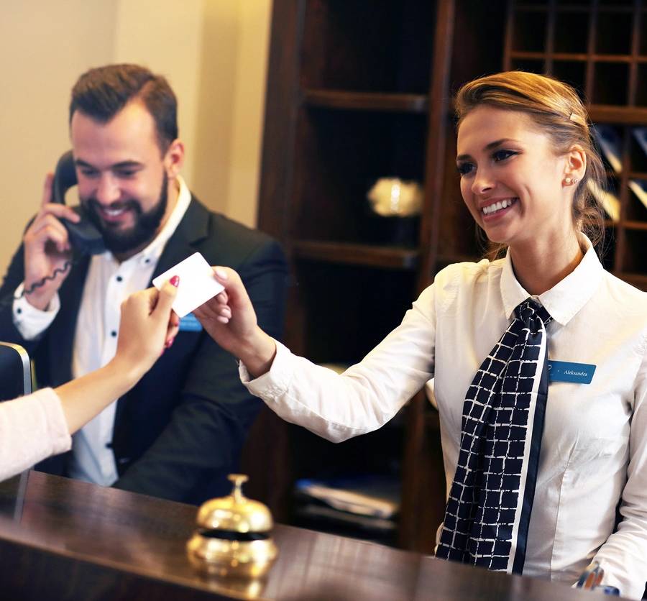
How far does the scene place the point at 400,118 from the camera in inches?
147

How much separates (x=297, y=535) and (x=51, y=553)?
36cm

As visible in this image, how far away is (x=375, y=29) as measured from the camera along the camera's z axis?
3639 millimetres

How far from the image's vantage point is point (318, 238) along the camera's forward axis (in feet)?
11.5

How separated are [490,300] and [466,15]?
151 centimetres

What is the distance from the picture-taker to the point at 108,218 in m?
2.99

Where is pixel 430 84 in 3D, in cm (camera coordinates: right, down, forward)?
(35, -71, 322)

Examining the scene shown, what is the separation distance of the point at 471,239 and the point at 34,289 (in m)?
1.45

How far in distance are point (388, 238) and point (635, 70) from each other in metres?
1.09

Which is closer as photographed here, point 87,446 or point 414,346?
point 414,346

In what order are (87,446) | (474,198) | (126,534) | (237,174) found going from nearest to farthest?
(126,534)
(474,198)
(87,446)
(237,174)

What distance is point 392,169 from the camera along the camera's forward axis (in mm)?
3785

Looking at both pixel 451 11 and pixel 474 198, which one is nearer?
pixel 474 198

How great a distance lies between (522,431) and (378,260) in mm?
1478

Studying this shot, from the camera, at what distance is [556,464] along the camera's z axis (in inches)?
72.0

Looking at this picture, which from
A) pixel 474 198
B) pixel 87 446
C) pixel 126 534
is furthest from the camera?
pixel 87 446

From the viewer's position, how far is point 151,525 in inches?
55.7

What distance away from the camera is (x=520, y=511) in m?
1.82

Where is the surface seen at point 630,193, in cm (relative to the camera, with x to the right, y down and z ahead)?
(97, -34, 309)

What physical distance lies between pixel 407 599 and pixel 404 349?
891 millimetres

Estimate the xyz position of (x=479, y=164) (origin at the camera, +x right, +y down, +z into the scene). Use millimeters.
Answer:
(312, -270, 1955)

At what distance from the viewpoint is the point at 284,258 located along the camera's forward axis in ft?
10.1
